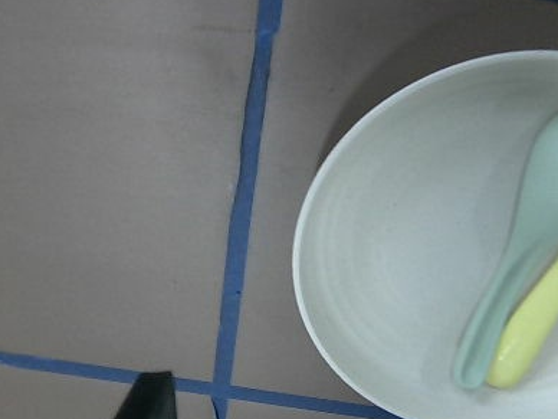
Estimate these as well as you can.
Is the point at [492, 208] at a shallower depth than the point at [547, 72]? Answer in JSON. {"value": false}
Please tell me the depth of the point at [216, 308] as seen from the camera. [centimeters] Answer in JSON. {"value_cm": 35.1}
is the point at [499, 53] more distant from the lens than the point at [38, 267]
Answer in JSON. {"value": false}
How far are the point at [554, 267] and the point at [216, 308] from each other, in centimeters? Answer in JSON. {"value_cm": 17.0}
Along the viewing direction, how far away is the point at [554, 267], in centimeters? Answer in JSON. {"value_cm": 31.4}
How far is the point at [373, 52] from me, looking through this camera, in centimeters? Answer in JSON. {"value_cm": 28.5}
I want to know how far the point at [499, 53] is from the point at [38, 267]. [centimeters] Answer in JSON. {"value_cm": 24.3}
